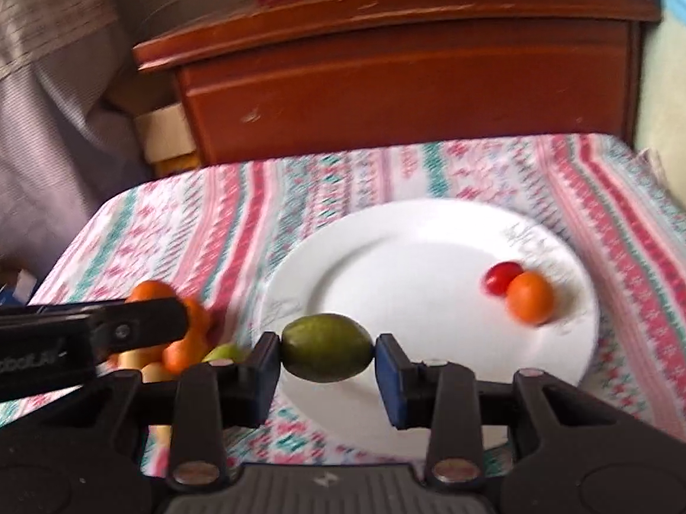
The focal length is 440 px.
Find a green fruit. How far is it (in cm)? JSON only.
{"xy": [327, 348], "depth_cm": 14.0}
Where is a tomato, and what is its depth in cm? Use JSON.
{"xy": [500, 277], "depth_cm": 24.8}
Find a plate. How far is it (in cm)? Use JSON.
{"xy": [391, 256], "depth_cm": 30.6}
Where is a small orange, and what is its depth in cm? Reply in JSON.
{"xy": [530, 298], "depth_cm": 22.2}
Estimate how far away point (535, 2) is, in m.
0.295
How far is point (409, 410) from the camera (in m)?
0.094
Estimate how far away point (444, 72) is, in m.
0.358
